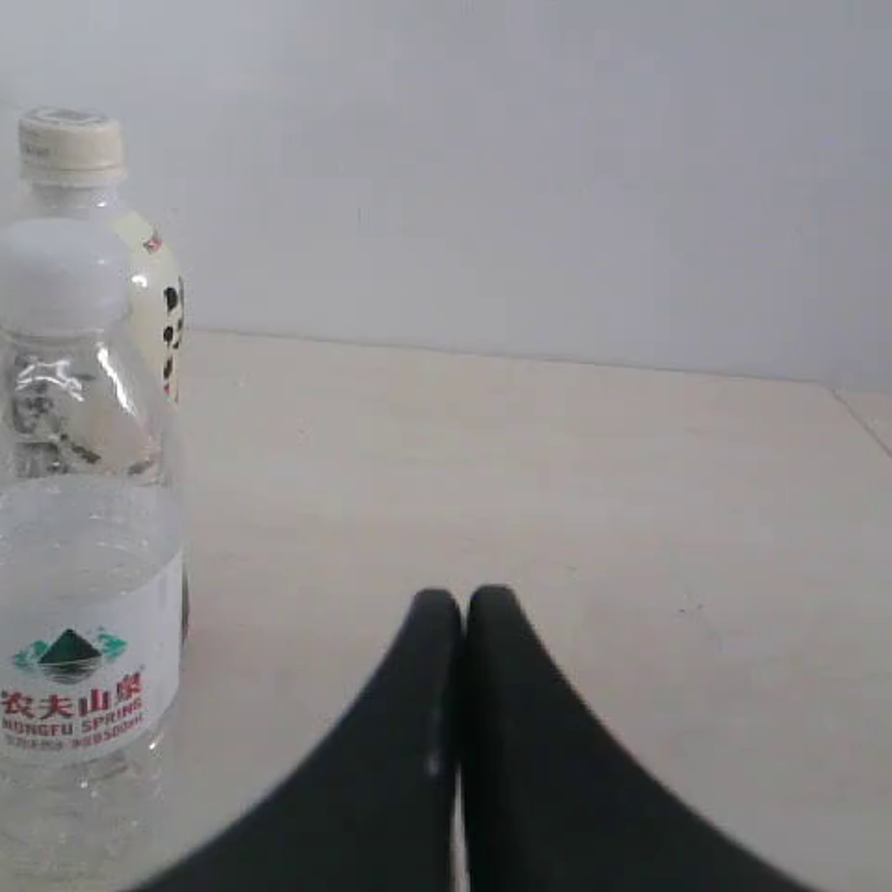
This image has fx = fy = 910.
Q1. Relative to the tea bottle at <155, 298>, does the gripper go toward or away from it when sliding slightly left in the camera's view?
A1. toward

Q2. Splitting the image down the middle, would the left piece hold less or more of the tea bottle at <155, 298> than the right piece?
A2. more

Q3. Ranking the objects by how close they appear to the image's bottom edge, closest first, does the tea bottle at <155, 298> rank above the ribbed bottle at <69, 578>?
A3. no

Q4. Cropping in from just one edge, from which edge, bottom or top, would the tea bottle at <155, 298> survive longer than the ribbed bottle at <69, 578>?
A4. bottom

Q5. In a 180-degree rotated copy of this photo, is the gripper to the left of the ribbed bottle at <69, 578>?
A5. yes

